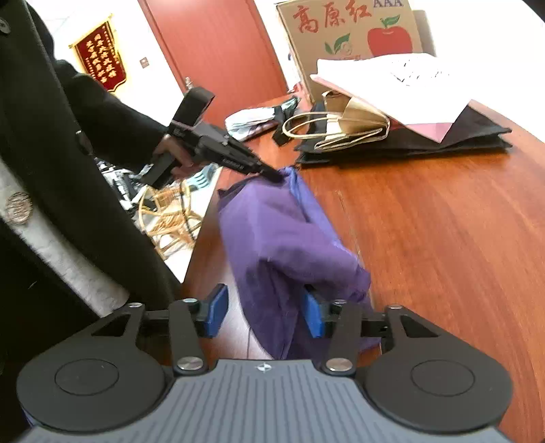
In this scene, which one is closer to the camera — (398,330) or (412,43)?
(398,330)

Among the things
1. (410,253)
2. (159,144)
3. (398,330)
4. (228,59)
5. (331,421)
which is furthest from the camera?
(228,59)

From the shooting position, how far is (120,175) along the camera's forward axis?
214.9 cm

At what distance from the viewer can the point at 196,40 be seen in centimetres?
187.1

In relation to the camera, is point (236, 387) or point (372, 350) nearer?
point (236, 387)

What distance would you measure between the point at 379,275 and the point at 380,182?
0.526 feet

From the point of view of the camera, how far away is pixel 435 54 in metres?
0.50

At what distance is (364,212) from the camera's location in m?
0.30

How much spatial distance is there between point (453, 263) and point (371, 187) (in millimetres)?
168

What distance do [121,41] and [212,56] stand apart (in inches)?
45.97

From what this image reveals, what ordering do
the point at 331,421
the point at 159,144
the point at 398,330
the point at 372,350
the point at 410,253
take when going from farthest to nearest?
the point at 159,144 > the point at 410,253 > the point at 372,350 > the point at 398,330 > the point at 331,421

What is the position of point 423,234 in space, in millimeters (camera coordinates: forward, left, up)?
(245, -185, -8)

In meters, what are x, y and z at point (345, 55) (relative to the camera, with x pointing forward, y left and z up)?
(0.580, -0.244, 0.496)

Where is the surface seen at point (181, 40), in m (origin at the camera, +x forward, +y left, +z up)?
(1.862, 0.767, 1.809)

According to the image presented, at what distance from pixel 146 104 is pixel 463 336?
2915 millimetres

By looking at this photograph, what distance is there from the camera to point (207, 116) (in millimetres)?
2347

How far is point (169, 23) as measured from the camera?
5.733 feet

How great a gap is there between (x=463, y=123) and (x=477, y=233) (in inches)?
10.45

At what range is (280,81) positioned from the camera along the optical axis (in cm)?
210.8

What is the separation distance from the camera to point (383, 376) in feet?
0.16

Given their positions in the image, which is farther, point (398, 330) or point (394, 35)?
point (394, 35)

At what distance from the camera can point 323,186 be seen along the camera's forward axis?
376 mm

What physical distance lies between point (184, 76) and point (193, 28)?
0.51 m
